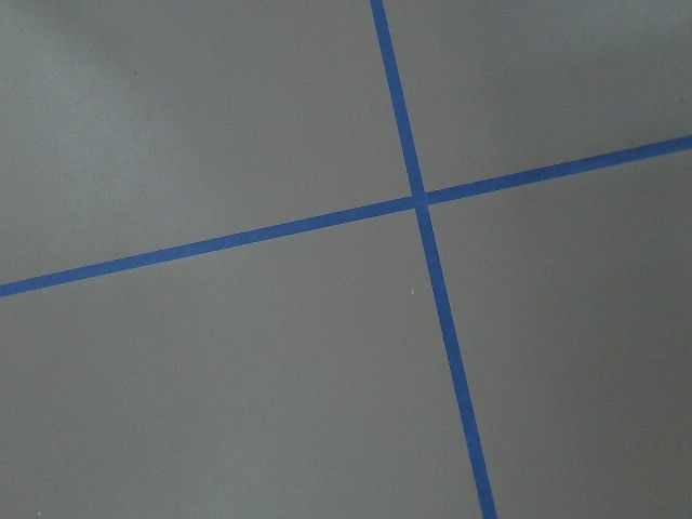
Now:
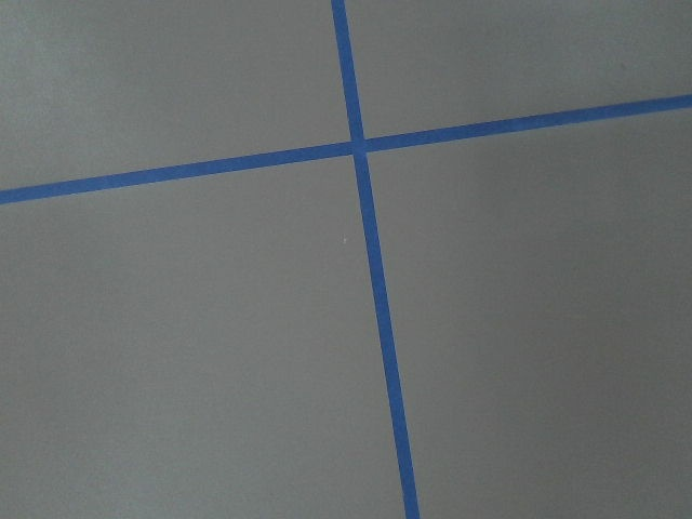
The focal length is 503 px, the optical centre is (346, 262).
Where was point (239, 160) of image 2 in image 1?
[308, 221]
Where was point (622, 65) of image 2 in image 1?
[680, 99]
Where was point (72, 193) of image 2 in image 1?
[159, 261]
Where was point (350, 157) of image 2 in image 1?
[412, 210]
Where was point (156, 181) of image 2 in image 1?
[233, 246]
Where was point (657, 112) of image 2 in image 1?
out of view
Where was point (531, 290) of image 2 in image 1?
[606, 331]
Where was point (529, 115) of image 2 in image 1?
[588, 156]
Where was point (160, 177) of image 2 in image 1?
[237, 242]
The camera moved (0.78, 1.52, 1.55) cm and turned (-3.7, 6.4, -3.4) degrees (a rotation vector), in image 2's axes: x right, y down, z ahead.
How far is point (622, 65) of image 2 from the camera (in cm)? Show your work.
Match in image 1: (680, 99)
Lens distortion: small
Corrected for the turn = (680, 99) rotated by (3.7, -6.4, 3.4) degrees = (620, 92)
Disparity in y = 92 - 65 = 27 px
Pixels from centre = 92 - 262 = -170 px
Depth = (focal length × move down - pixels from centre × move ahead) / disparity = (503 × 1.52 - (-170) × 1.55) / 27 = (764.56 - (-263.5)) / 27 = 1028.06 / 27 = 38.1 cm
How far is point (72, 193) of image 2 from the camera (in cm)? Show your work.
Match in image 1: (159, 261)
Lens distortion: small
Corrected for the turn = (159, 261) rotated by (3.7, -6.4, 3.4) degrees = (93, 214)
Disparity in x = 93 - 72 = 21 px
Pixels from centre = 93 - 346 = -253 px
Depth = (focal length × move right - pixels from centre × move ahead) / disparity = (503 × 0.78 - (-253) × 1.55) / 21 = (392.34 - (-392.15)) / 21 = 784.49 / 21 = 37.4 cm
